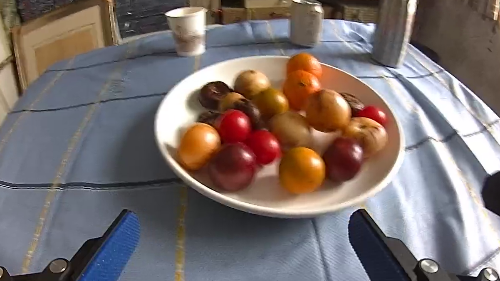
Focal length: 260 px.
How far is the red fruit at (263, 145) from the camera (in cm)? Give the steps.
True size ~ 3.1 cm
Edge pixels: (255, 131), (273, 161)
Size in pixels = sqrt((273 - 255)**2 + (161 - 131)**2) = 35 px
Distance from the camera = focal length * true size / size in pixels = 260 * 3.1 / 35 = 23.0 cm
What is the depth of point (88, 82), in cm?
40.8
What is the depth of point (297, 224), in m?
0.199
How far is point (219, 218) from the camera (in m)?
0.206
